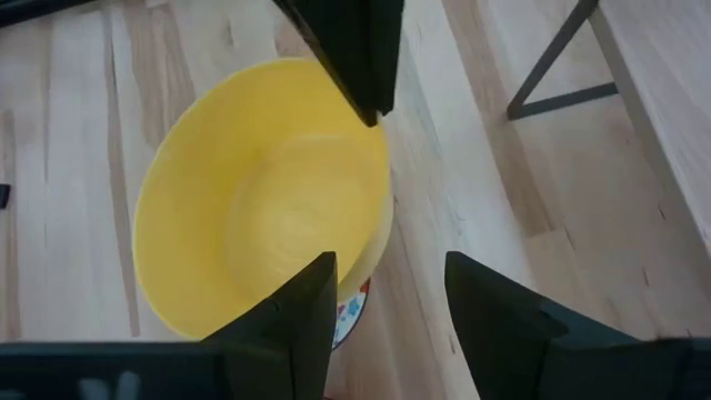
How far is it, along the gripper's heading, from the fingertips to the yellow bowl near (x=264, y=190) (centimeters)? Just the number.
7.9
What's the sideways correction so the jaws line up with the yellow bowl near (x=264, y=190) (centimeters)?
5.8 to the left
